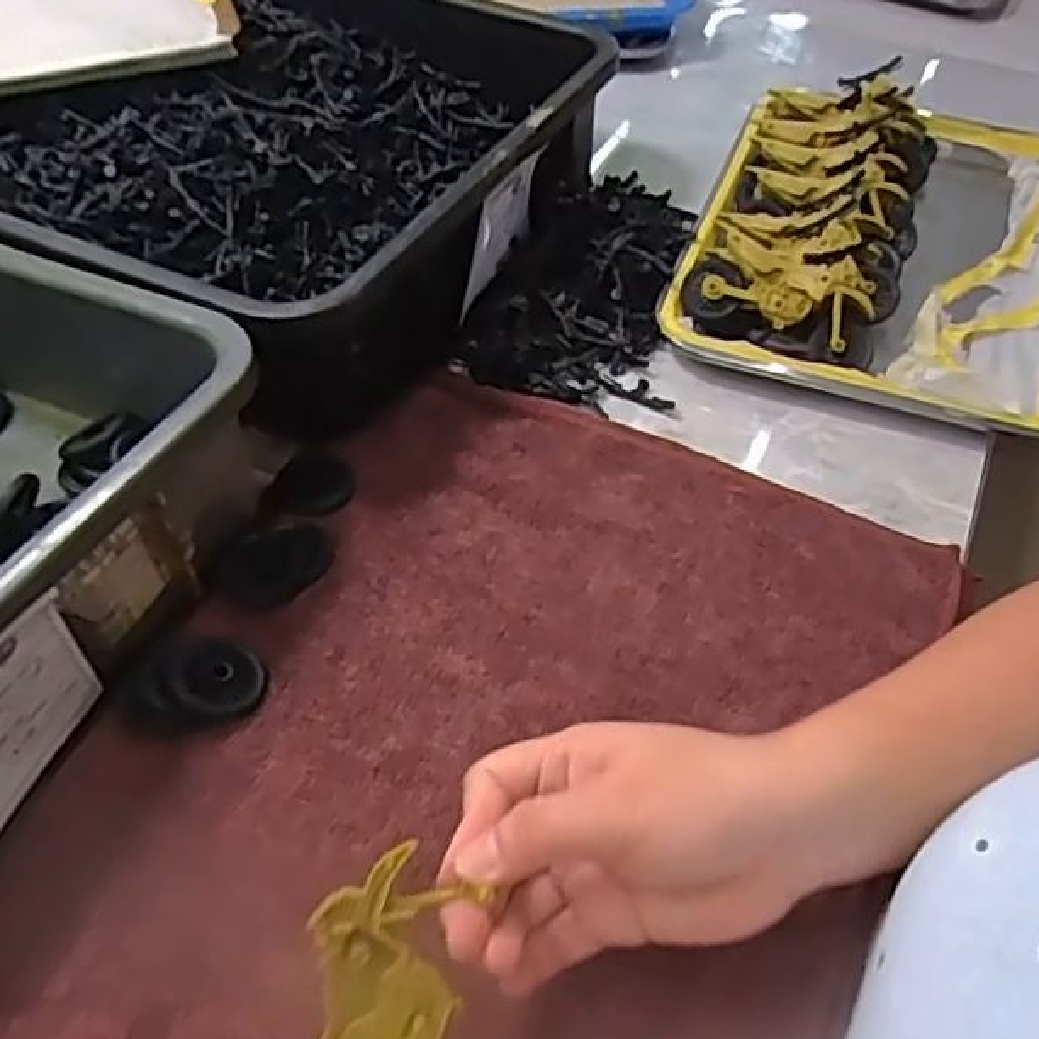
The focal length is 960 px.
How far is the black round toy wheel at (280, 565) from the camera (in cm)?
45.2
